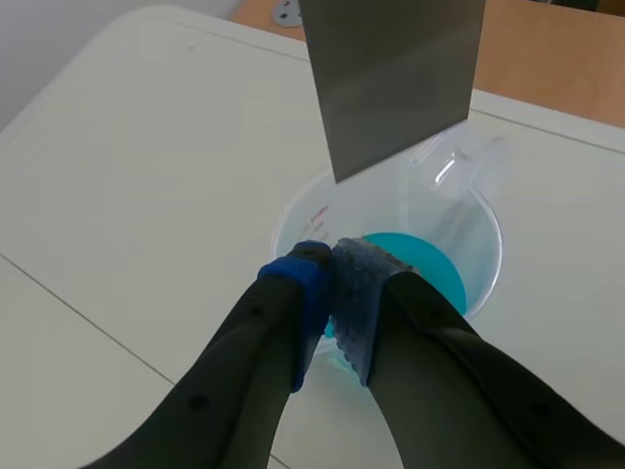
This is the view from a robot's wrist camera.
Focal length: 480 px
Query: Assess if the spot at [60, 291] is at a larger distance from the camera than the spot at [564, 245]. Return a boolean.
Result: true
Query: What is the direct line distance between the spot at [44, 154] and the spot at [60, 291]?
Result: approx. 5.6 inches
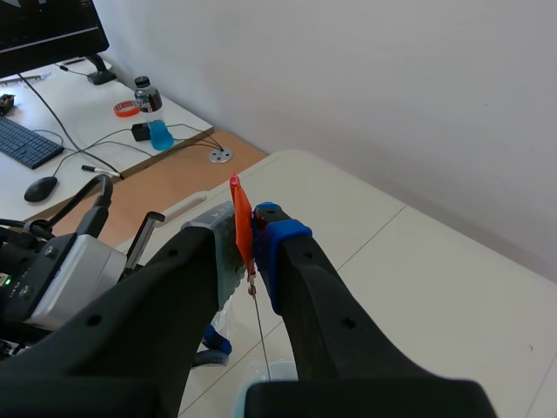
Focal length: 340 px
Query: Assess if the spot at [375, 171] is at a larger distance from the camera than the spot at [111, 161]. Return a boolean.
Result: false
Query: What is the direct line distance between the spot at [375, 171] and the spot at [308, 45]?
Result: approx. 12.3 inches
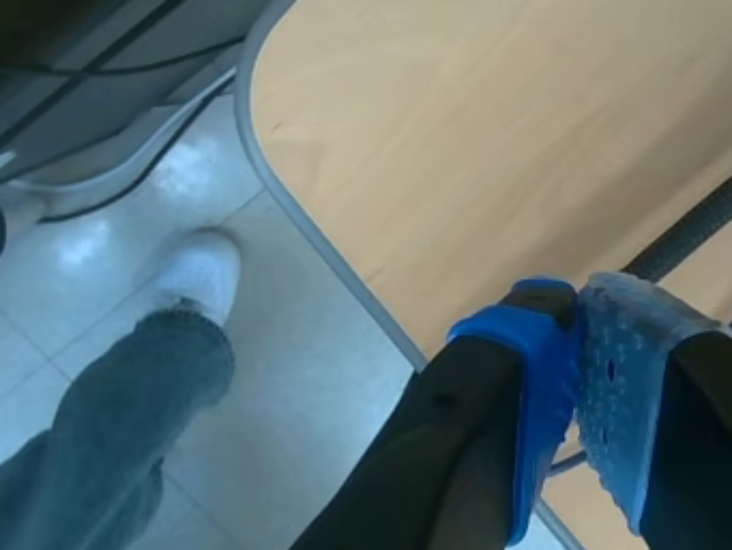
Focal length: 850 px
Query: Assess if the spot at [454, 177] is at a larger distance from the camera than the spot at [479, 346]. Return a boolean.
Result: true
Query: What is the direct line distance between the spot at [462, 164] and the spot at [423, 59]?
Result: approx. 1.8 inches
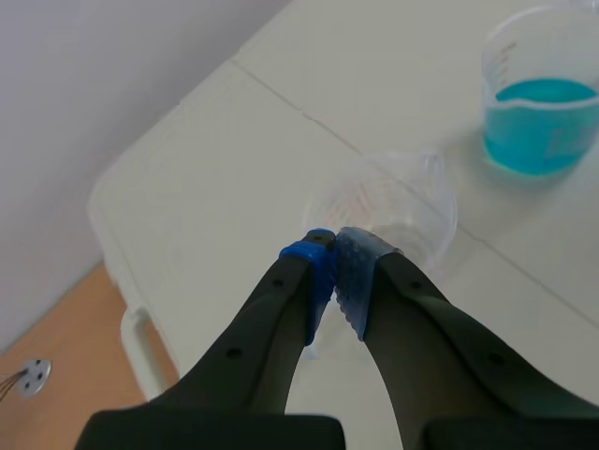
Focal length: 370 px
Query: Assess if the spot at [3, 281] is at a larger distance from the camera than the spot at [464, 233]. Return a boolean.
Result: true
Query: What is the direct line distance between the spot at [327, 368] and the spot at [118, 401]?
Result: approx. 18.7 inches
